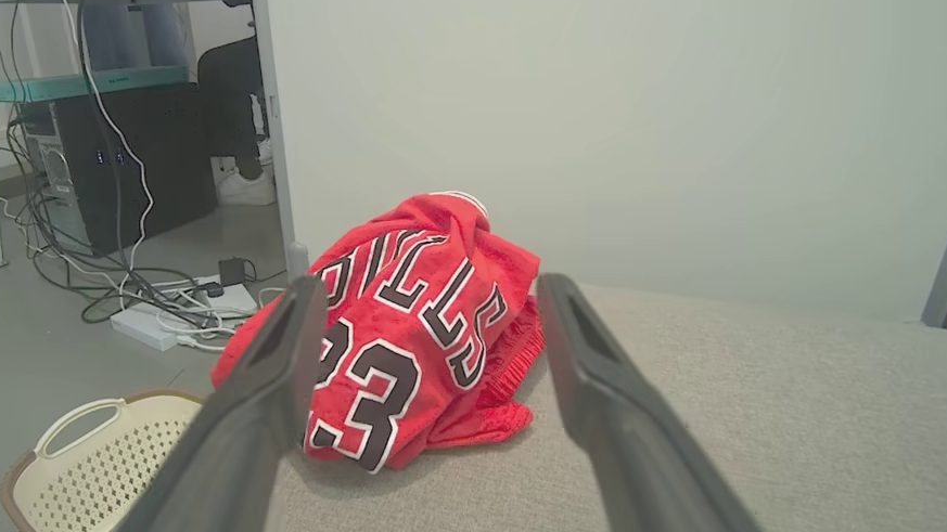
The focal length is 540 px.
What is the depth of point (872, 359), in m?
0.380
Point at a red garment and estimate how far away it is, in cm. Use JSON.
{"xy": [435, 335], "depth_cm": 27.9}
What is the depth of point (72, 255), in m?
1.697
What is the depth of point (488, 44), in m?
0.756
